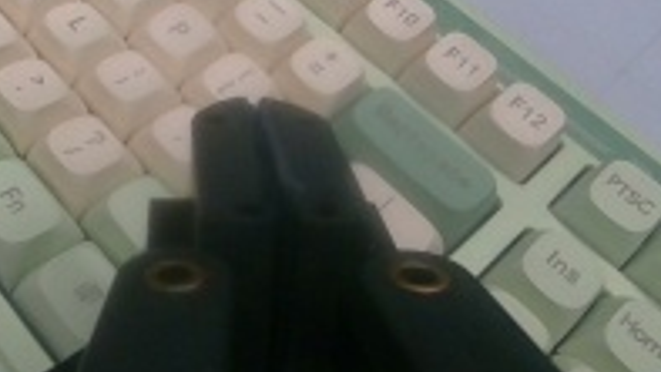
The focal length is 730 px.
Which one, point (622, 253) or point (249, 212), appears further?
point (622, 253)

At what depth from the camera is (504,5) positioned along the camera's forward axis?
268mm

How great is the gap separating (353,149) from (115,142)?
5.2 centimetres

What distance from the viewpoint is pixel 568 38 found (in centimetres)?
26.8

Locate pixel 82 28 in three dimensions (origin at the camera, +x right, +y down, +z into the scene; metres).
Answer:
(-0.055, -0.035, 0.155)

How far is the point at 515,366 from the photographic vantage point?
6.4 centimetres

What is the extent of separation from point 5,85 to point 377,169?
80 millimetres

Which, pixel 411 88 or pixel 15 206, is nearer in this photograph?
pixel 15 206

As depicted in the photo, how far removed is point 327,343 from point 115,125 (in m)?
0.087

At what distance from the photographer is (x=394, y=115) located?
0.542 feet

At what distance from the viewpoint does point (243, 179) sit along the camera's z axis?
83 millimetres

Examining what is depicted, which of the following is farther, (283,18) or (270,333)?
(283,18)

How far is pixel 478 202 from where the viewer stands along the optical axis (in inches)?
6.28

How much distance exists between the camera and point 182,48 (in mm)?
161

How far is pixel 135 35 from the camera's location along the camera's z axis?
164mm

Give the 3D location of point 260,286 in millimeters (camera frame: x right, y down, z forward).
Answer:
(-8, 11, 78)

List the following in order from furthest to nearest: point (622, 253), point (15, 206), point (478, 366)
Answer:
point (622, 253)
point (15, 206)
point (478, 366)

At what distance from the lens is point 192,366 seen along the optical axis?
0.197ft

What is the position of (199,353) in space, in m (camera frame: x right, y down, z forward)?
(-0.011, 0.014, 0.061)

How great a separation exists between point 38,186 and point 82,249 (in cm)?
1.6

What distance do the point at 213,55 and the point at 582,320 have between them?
0.095 m

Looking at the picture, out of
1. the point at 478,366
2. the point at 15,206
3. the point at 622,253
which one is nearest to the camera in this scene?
the point at 478,366
